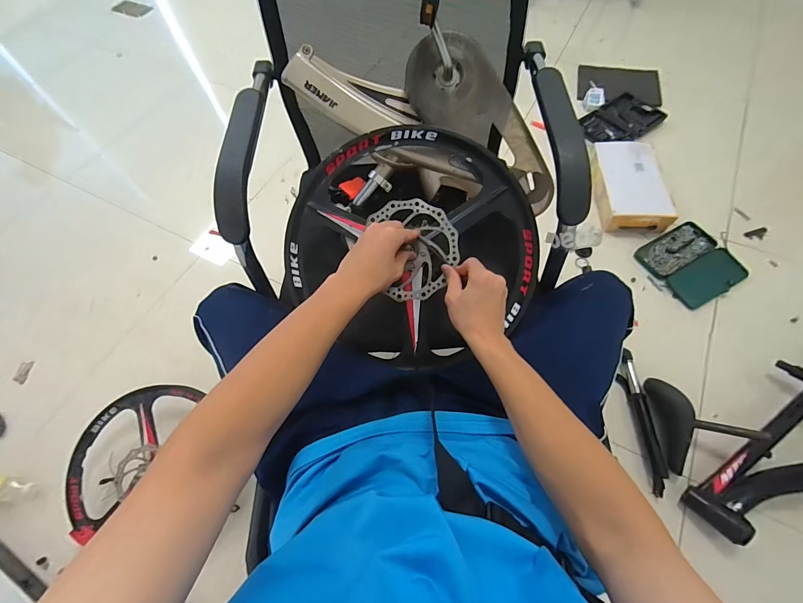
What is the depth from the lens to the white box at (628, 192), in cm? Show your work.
Edge pixels: (633, 141), (633, 229)
Real span parallel to the image plane ≈ 30.3 cm
Span in the image = 229 - 141 = 88 px
Focal length ≈ 350 px
Depth = focal length × real span / span in the image = 350 × 30.3 / 88 = 120.5 cm
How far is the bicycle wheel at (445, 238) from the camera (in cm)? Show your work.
Edge pixels: (284, 246), (539, 246)
Real span parallel to the image plane ≈ 41.0 cm
Span in the image = 539 - 284 = 255 px
Depth = focal length × real span / span in the image = 350 × 41.0 / 255 = 56.3 cm
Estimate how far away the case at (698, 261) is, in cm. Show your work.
Edge pixels: (661, 234), (722, 295)
Real span parallel to the image plane ≈ 27.0 cm
Span in the image = √((722 - 661)² + (295 - 234)²) = 86 px
Depth = focal length × real span / span in the image = 350 × 27.0 / 86 = 109.9 cm
